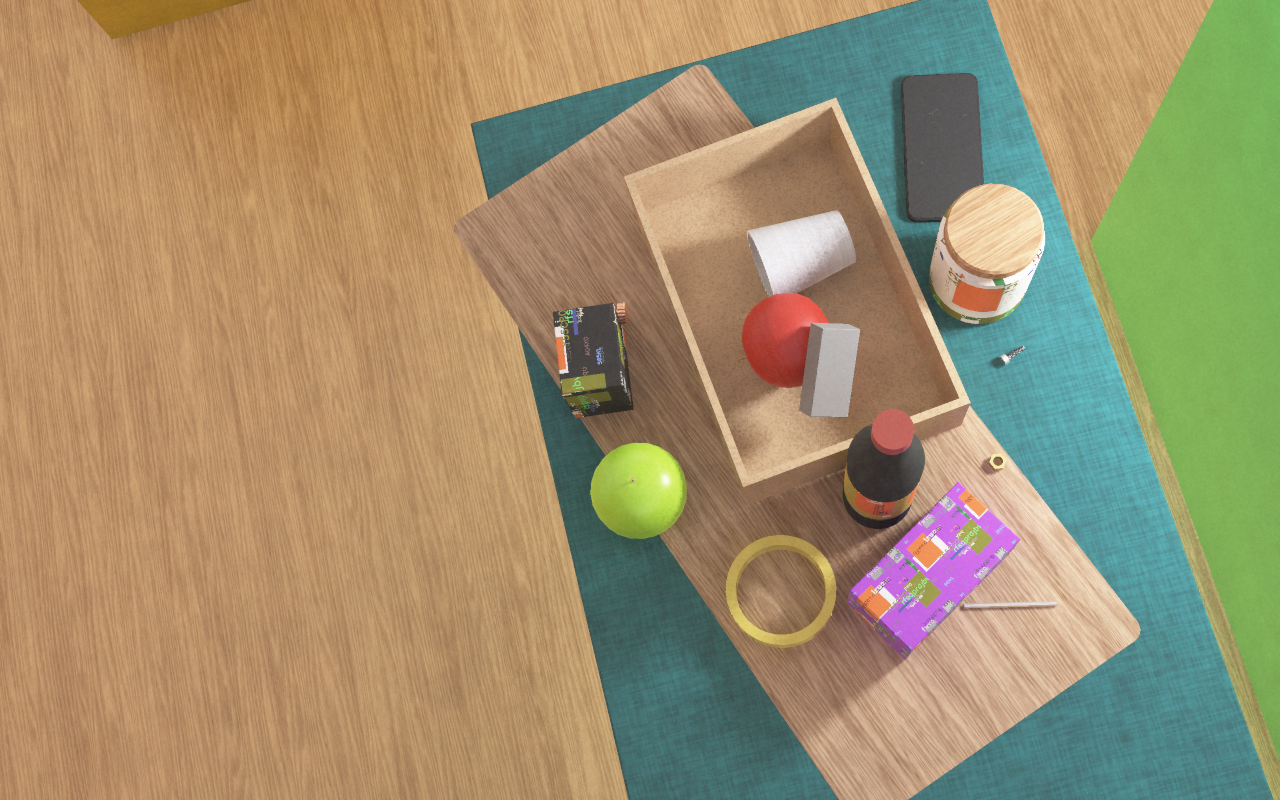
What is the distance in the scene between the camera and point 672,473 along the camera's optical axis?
1232 mm

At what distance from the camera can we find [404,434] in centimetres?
227.2

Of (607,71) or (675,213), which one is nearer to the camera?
(675,213)

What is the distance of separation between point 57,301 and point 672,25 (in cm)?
110.5

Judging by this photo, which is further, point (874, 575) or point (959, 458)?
point (959, 458)

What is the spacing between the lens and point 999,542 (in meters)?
1.176

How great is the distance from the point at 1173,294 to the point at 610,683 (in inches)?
42.15

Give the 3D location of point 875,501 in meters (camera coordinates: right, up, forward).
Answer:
(0.186, -0.080, 1.156)

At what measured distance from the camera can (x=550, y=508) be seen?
7.268ft

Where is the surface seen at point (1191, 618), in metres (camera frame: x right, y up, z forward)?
(0.458, -0.182, 1.217)

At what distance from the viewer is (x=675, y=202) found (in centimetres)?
136.3

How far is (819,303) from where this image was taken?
1.321m

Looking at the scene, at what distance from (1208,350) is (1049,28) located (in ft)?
2.346

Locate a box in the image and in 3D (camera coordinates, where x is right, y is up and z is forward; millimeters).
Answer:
(932, 570), at (235, -137, 1175)

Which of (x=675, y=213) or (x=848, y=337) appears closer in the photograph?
(x=848, y=337)

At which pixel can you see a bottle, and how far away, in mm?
[883,470], 1103 mm

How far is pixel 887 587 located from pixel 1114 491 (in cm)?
23.2

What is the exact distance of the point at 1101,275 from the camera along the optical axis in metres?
2.221

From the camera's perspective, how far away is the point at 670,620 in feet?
4.143
